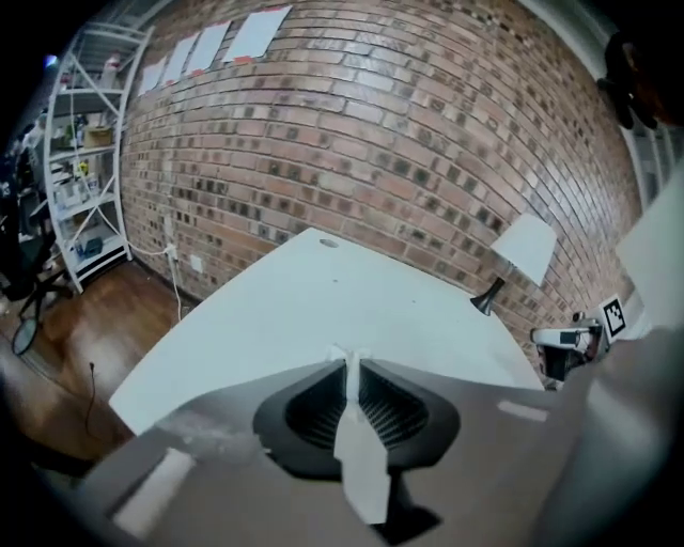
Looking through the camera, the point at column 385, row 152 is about 41.2cm away.
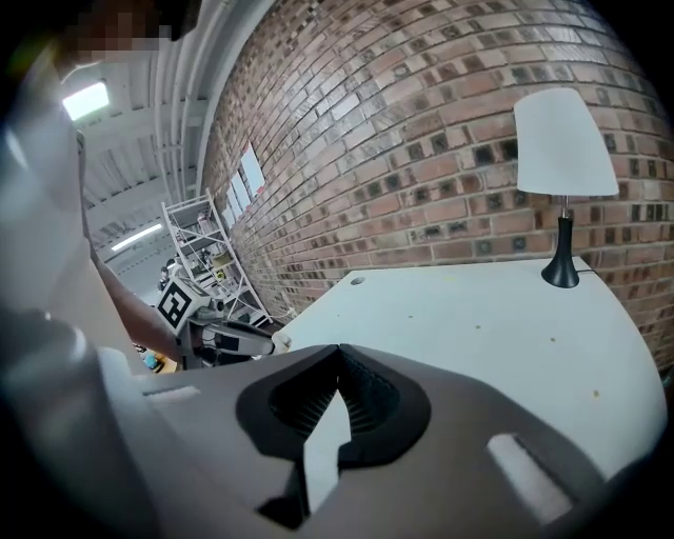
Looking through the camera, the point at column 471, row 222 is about 35.6cm away.
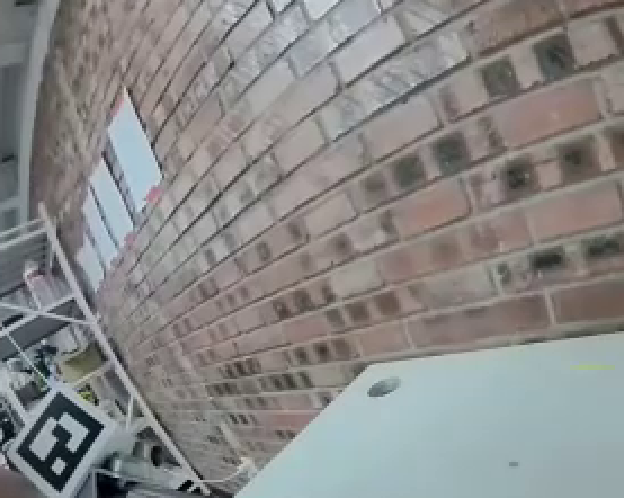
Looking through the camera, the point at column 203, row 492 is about 182.5cm away.
